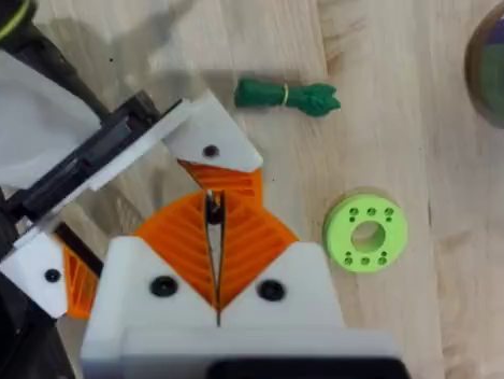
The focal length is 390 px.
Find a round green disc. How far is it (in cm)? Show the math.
Pixel: (366, 226)
Edge pixels: (324, 233), (406, 233)
Size in pixels = 406 - 324 = 82 px
Physical size: about 9.0 cm
Distance from the camera = focal length * physical size / size in pixels = 390 * 9.0 / 82 = 42.8 cm
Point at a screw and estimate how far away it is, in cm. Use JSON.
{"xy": [163, 284], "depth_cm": 14.2}
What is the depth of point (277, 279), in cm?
14.4
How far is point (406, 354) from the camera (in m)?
0.491
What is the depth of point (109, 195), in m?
0.421
